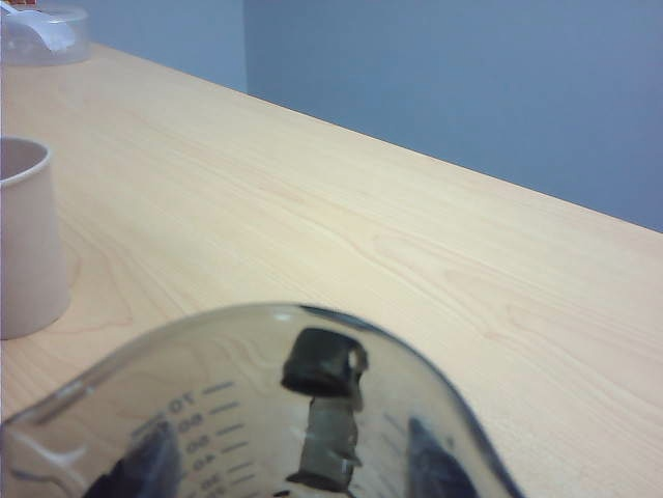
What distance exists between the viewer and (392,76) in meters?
1.637

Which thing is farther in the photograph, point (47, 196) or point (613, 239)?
point (613, 239)

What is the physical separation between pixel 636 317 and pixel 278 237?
10.08 inches

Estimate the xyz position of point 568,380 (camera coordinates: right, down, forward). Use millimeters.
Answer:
(127, 73, 262)

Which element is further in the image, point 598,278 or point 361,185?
point 361,185

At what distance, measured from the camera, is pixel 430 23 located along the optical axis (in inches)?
57.90

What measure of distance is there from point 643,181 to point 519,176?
0.332 m

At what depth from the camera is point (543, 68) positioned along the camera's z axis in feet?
4.353

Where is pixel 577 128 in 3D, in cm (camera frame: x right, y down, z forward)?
(67.9, -33.7, 134.0)

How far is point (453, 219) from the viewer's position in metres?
0.413

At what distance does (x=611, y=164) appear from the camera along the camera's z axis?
1.333 meters

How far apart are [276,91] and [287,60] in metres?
0.157

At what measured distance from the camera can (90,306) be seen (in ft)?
0.950

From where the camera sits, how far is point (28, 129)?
1.757ft

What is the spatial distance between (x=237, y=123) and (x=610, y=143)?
114.5cm

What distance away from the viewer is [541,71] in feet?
4.371

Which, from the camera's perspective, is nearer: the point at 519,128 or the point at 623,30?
the point at 623,30

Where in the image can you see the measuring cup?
(208, 405)
